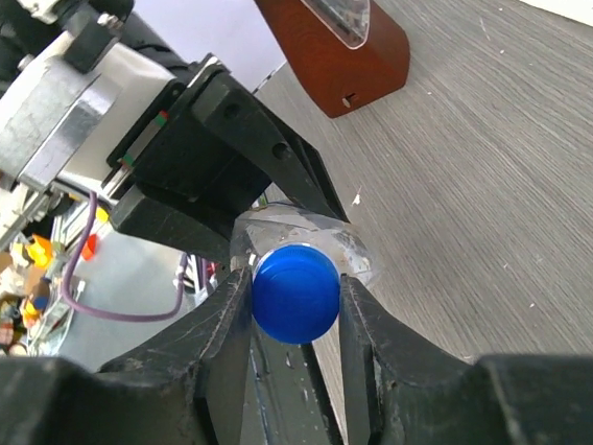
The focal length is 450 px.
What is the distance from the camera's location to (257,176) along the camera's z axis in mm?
248

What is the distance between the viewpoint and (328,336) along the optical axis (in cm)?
39.9

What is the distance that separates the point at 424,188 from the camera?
399 mm

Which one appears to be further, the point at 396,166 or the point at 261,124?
the point at 396,166

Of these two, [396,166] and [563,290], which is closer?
[563,290]

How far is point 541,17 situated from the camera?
393 millimetres

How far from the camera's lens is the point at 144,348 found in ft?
0.278

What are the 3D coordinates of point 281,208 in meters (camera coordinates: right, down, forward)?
(-0.008, -0.007, 0.228)

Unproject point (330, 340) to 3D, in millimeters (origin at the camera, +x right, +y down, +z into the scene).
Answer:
(30, 103, 395)

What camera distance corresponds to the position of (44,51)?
14.9cm

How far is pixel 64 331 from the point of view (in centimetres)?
76.5

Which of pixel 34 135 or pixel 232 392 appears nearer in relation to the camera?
pixel 232 392

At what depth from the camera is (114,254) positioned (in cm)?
77.2

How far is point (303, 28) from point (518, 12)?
0.656 ft

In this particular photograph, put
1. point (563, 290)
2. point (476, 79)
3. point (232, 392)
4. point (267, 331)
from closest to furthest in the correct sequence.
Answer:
point (232, 392), point (267, 331), point (563, 290), point (476, 79)

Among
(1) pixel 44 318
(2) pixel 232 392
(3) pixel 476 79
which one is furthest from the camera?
(1) pixel 44 318

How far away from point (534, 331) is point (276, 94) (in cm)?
47.1

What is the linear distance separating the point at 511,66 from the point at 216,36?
1.492 feet

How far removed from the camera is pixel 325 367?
387mm

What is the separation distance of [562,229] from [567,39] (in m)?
0.172

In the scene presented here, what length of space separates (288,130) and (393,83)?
27.2 cm

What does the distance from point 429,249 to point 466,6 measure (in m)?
0.272

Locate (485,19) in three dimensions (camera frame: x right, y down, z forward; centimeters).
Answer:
(18.5, -19.8, 43.7)
